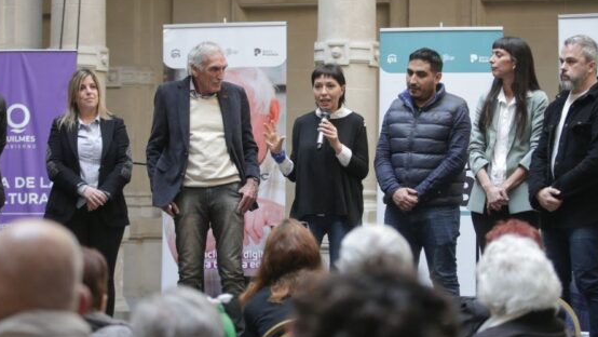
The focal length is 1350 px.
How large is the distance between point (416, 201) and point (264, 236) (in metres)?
2.99

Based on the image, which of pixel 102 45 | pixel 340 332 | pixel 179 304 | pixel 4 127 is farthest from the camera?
pixel 102 45

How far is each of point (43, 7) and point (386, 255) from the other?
10.3 meters

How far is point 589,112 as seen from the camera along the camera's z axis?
645 centimetres

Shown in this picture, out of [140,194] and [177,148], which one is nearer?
[177,148]

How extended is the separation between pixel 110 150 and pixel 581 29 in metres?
3.06

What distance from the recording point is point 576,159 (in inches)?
255

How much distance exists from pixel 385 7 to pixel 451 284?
685 cm

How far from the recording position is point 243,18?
14017mm

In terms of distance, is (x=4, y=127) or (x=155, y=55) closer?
(x=4, y=127)

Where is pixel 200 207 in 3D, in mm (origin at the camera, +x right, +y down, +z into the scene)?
(-546, 218, 7447)

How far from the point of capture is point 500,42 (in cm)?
703

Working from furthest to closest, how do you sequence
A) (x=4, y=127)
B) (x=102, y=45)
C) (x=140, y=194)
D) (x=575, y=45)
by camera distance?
(x=140, y=194)
(x=102, y=45)
(x=4, y=127)
(x=575, y=45)

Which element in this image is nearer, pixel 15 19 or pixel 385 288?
pixel 385 288

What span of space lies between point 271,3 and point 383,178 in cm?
687

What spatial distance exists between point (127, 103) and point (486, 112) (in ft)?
23.1

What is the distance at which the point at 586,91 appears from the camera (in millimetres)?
6485

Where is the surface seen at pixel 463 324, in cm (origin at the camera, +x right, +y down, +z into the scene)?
(55, 52, 452)

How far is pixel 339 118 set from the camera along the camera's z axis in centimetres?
786

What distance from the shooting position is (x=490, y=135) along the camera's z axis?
23.8 feet

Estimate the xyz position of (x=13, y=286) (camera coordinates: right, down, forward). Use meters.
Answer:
(-0.53, 0.22, 2.51)

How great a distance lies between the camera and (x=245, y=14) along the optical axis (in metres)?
14.1

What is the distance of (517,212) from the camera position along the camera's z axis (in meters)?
7.08
